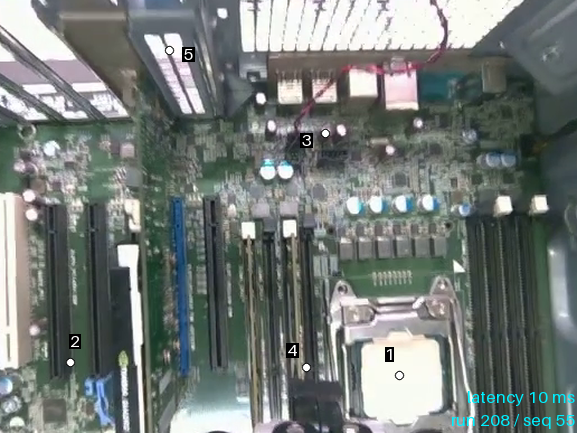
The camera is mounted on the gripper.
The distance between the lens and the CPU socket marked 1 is 0.233 m.
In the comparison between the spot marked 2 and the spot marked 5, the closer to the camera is the spot marked 5.
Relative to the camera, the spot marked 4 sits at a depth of 0.234 m.
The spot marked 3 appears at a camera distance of 0.237 m.
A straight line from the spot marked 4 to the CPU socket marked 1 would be 0.049 m long.
